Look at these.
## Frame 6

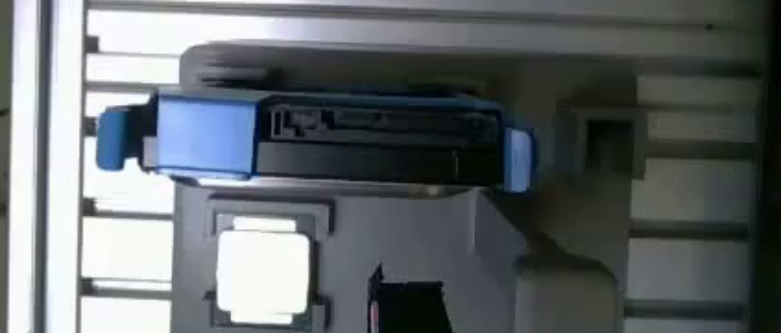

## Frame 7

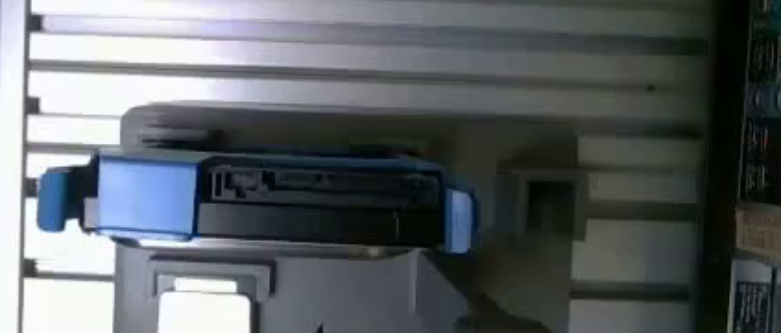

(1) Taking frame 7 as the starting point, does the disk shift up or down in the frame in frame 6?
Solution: Up
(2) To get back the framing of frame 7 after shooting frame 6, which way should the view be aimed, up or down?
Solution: Up
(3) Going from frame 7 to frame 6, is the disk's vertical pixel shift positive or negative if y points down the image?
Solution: Negative
